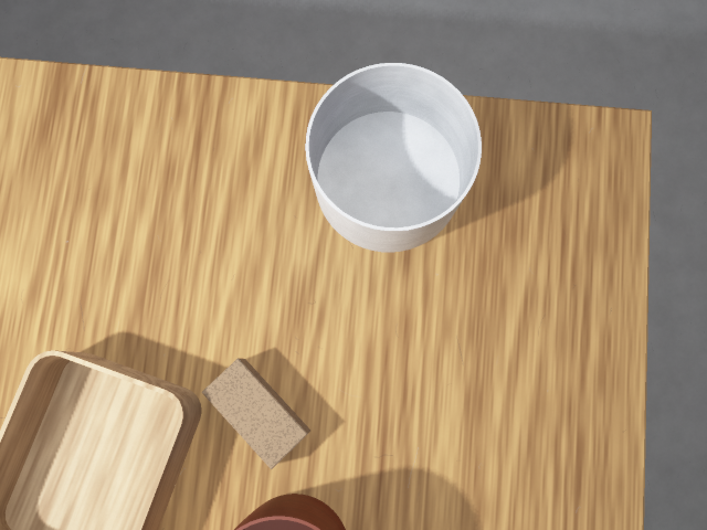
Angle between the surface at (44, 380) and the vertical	0°
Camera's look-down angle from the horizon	81°
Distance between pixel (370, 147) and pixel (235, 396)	224 mm
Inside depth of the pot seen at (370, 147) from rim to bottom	80 mm
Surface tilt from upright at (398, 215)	90°
